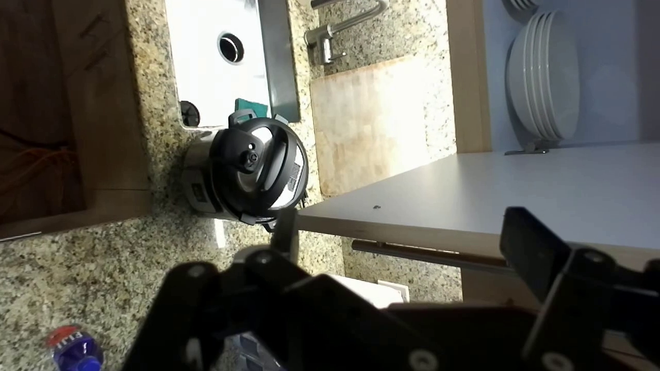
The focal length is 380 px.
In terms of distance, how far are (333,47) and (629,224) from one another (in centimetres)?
105.9

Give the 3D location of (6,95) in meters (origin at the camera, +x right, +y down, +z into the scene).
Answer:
(-1.130, -0.317, 1.316)

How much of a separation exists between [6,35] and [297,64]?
104.4 cm

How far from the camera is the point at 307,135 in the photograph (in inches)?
47.52

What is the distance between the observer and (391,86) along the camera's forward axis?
1033 mm

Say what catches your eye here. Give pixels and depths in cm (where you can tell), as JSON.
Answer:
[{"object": "door", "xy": [463, 190], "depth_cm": 39.6}, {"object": "black-lidded cooker", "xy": [252, 170], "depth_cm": 76.0}, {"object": "bar handle", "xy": [413, 252]}]

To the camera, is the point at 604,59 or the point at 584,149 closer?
the point at 584,149

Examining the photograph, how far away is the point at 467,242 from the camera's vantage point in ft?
0.88

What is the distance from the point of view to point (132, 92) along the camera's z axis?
0.85 m

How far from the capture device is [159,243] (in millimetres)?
873

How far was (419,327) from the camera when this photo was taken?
0.294 feet

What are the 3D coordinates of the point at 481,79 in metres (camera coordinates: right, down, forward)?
(0.255, -0.183, 0.646)

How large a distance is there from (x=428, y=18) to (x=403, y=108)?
236 millimetres

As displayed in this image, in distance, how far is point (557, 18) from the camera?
0.65 metres

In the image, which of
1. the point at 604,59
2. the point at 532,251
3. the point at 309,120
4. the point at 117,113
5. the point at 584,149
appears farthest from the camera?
the point at 309,120

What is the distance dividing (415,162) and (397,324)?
0.98 meters

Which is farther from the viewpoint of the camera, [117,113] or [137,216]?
[117,113]

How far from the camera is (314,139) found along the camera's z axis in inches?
48.16
